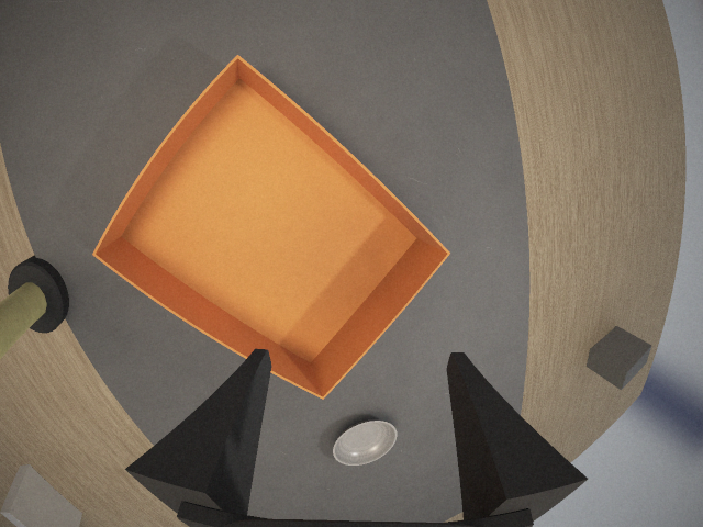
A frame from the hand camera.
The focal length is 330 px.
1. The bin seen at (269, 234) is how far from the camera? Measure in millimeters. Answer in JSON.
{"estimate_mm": 342}
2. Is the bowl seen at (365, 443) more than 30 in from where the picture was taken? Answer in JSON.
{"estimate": false}
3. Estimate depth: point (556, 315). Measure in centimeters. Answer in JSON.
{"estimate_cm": 202.5}
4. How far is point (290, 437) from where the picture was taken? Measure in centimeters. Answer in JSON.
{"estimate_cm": 43.9}
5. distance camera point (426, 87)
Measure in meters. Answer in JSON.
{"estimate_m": 0.345}
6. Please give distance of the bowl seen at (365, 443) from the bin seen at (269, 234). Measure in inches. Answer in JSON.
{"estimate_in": 14.5}
